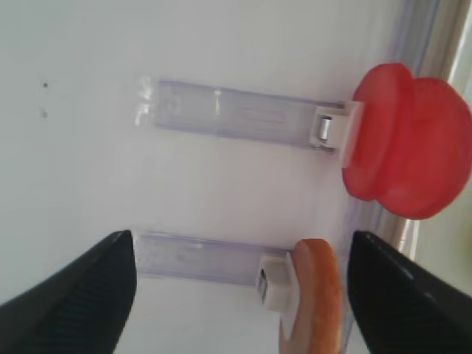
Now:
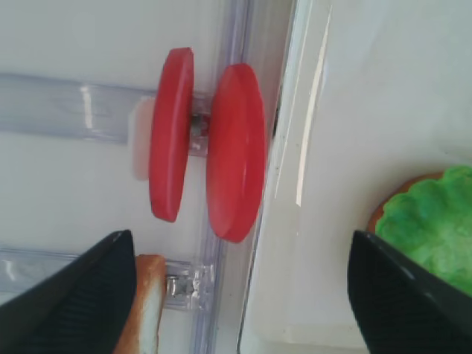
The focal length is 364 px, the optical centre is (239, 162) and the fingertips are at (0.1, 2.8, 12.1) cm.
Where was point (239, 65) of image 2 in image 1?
[435, 79]
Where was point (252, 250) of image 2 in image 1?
[403, 239]
